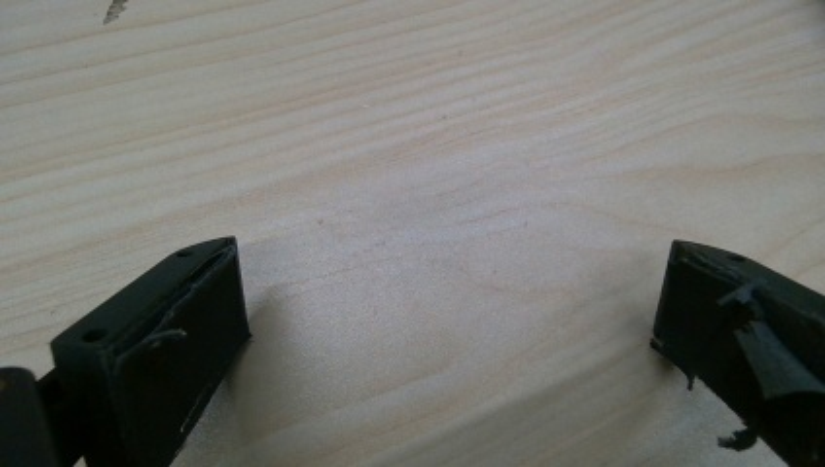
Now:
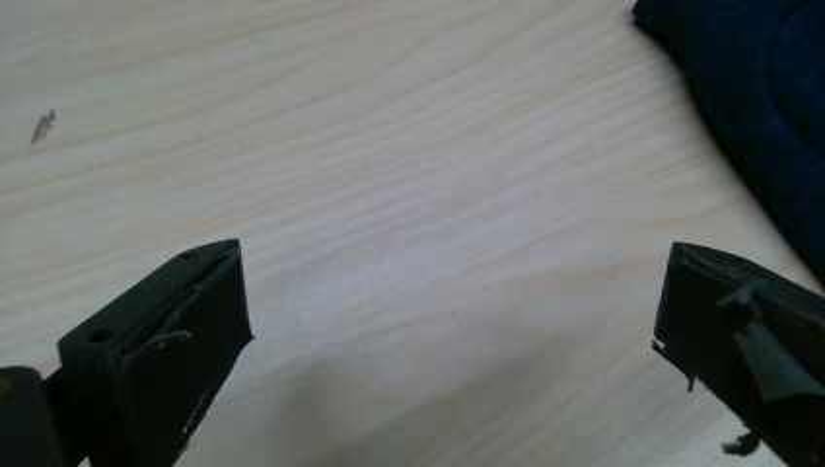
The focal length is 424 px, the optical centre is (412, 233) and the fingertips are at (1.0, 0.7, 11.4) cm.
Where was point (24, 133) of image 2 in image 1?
[97, 13]
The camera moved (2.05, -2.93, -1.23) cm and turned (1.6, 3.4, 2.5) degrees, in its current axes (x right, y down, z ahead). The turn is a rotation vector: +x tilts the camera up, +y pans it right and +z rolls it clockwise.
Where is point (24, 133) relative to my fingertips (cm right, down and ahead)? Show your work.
Same point in image 1: (97, 13)
Lens distortion: small
With the camera's turn undone = (97, 13) rotated by (-1.6, -3.4, -2.5) degrees = (51, 33)
Shift in y = 33 − 133 = -100 px
Pixels from centre = 33 − 233 = -200 px
Depth = (focal length × move down − pixels from centre × move ahead) ÷ shift = (424 × (-2.93) − (-200) × (-1.23)) ÷ (-100) = (-1242.32 − 246) ÷ (-100) = -1488.32 ÷ (-100) = 14.9 cm
Right of the camera ≈ -13.8 cm
Down from the camera ≈ -3.6 cm
Offset = (right, down, depth) − fingertips = (-13.8, -3.6, 14.9) − (1.0, 0.7, 11.4) = (-14.8, -4.3, 3.5) cm
Is that point where the fingertips would close? no
